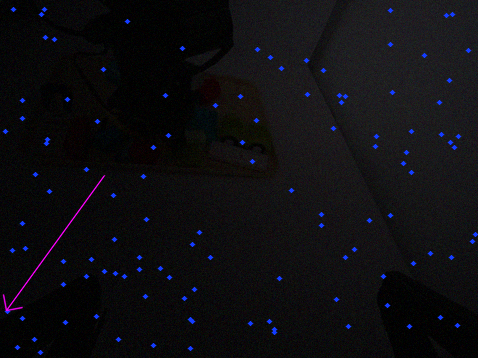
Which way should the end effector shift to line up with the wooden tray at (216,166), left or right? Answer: left
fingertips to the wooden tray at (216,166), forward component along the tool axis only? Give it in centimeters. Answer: 35.9
